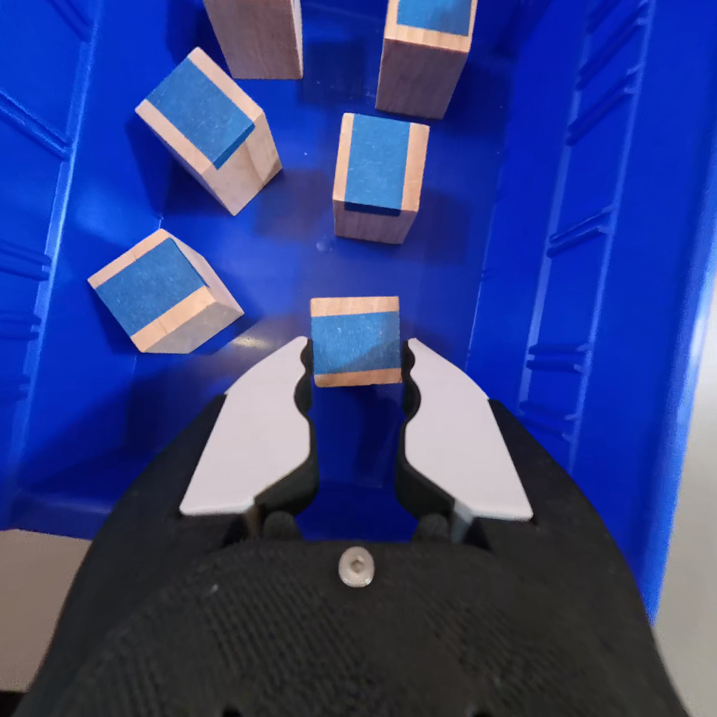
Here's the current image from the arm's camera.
Please compare the spot at (534, 429) and the spot at (371, 438) and say which is nearer to the camera.
Answer: spot at (534, 429)
Please compare the blue bin at (582, 232) and the spot at (661, 185) and say which is nearer to the camera.
Answer: spot at (661, 185)
Please compare the spot at (478, 329) and the spot at (558, 427) and say which is nearer to the camera.
Answer: spot at (558, 427)
